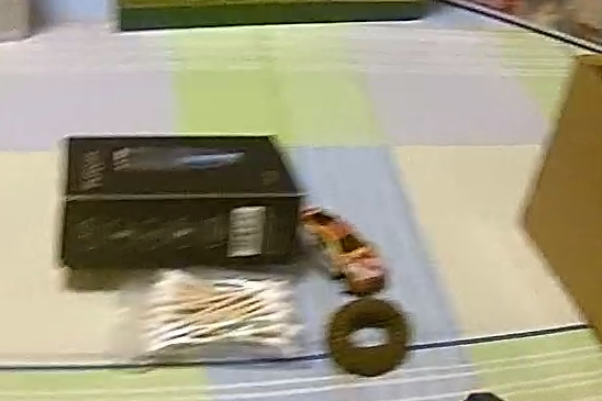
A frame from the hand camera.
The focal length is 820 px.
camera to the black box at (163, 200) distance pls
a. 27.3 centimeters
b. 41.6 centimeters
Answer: b
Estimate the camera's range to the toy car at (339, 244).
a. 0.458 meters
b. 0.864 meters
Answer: a
